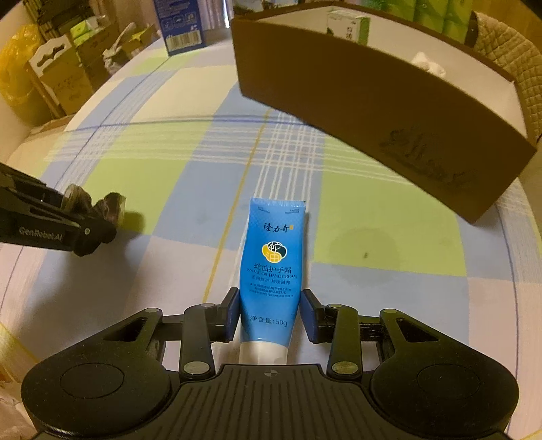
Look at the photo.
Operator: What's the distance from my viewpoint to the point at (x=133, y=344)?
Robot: 6.2 cm
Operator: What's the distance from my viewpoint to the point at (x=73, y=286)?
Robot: 19.4 cm
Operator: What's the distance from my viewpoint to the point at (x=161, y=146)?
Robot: 28.1 cm
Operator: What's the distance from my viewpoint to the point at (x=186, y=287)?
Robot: 19.1 cm
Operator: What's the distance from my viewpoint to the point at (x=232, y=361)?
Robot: 16.1 cm
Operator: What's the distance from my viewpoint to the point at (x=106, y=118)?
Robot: 33.8 cm
